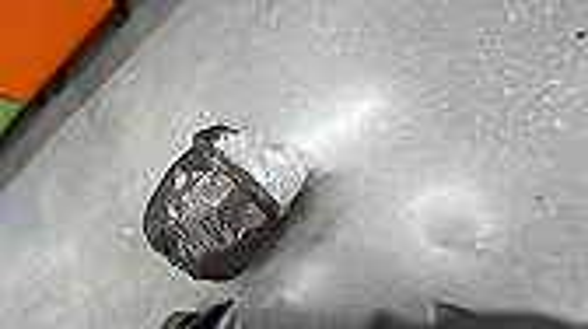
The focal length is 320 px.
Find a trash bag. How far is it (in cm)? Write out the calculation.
Location: (204, 215)
Edges: (179, 264), (262, 138)
Size in pixels = √((262 - 179)² + (264 - 138)²) = 151 px
Actual size ≈ 29.2 cm
Distance from the camera = focal length · actual size / size in pixels = 320 · 29.2 / 151 = 61.9 cm
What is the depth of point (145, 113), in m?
1.047
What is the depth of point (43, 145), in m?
1.327
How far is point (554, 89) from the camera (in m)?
0.552
